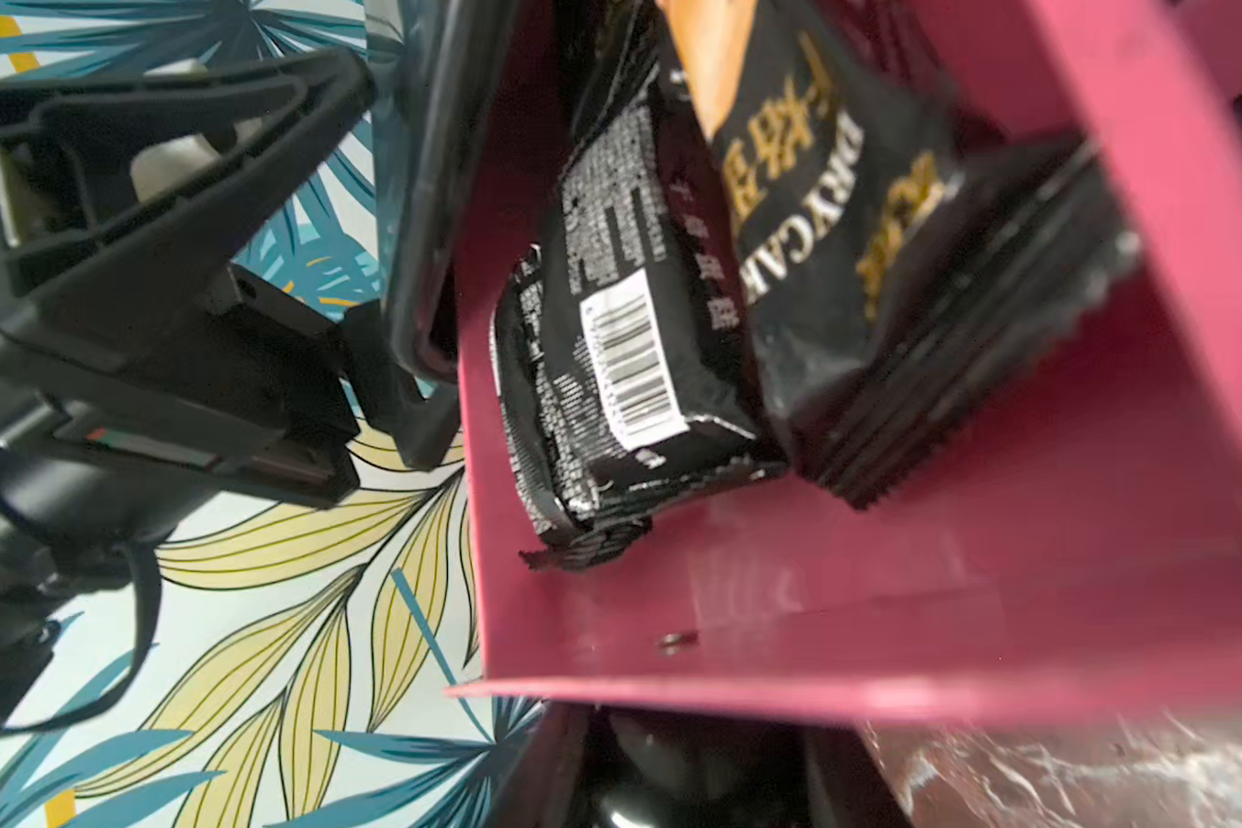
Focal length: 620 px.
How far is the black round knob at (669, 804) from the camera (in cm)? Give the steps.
True size ≈ 2.6 cm
Opposite edges: (594, 797), (798, 817)
Size in the image = sqrt((798 - 594)^2 + (817 - 797)^2) = 205 px
Distance = focal length * true size / size in the image = 620 * 2.6 / 205 = 7.9 cm
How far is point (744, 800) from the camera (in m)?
0.077
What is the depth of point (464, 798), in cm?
60.9
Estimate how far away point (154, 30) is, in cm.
54.7
